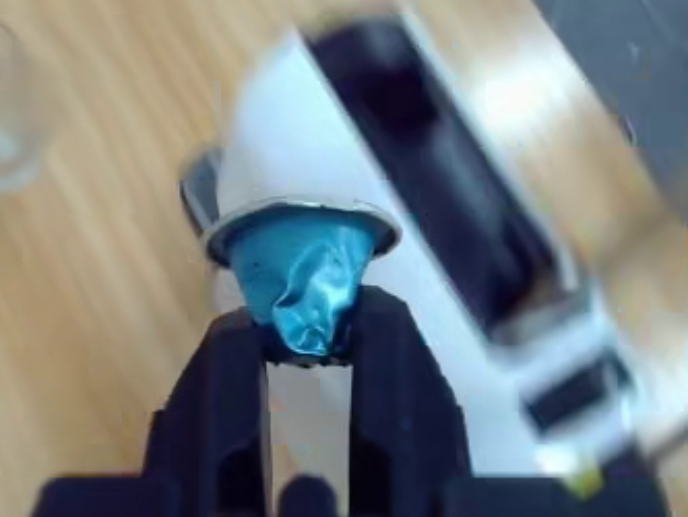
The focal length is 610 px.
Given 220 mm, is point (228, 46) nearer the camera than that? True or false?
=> False.
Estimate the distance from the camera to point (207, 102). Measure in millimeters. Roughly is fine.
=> 490
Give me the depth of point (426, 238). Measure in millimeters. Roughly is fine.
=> 232
